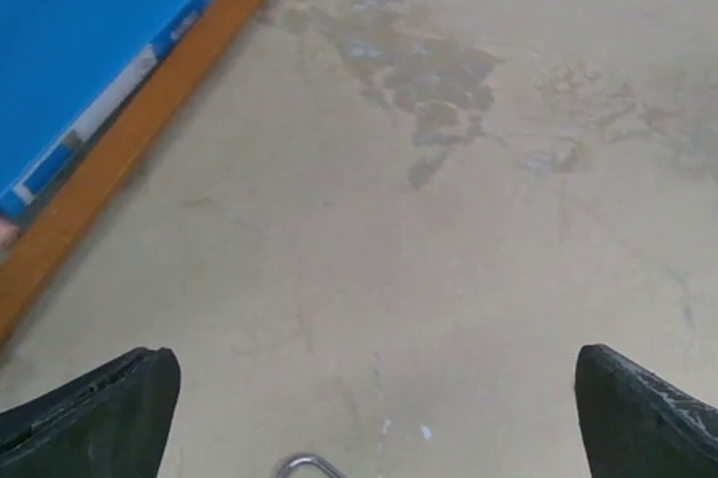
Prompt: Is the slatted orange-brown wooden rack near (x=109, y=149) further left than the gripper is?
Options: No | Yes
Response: Yes

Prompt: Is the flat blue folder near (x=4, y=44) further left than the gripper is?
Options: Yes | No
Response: Yes

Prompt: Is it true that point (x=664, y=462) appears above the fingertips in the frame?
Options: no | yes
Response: no

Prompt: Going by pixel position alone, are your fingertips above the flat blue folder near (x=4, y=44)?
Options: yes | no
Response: no

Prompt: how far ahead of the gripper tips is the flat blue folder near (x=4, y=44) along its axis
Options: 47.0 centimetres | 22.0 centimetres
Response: 22.0 centimetres

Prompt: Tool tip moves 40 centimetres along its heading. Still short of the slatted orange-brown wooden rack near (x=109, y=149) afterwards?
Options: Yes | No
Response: No

